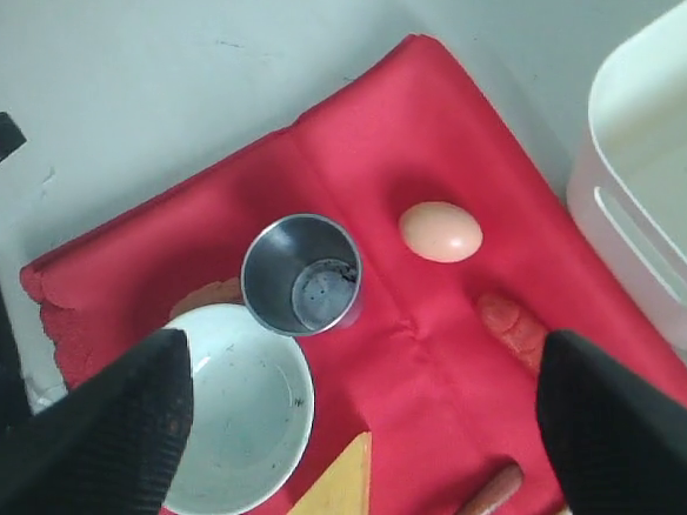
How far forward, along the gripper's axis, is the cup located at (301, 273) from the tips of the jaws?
approx. 0.297 m
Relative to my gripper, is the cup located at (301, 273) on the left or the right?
left
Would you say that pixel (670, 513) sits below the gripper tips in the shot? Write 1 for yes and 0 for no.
1
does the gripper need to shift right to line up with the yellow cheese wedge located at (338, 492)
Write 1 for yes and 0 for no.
0
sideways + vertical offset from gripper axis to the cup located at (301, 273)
0.046 m left, 0.127 m down
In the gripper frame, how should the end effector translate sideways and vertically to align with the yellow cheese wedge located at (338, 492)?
0.015 m left, 0.217 m down
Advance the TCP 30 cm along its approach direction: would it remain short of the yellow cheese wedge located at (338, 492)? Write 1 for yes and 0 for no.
0
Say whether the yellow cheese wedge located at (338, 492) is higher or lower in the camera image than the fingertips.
lower
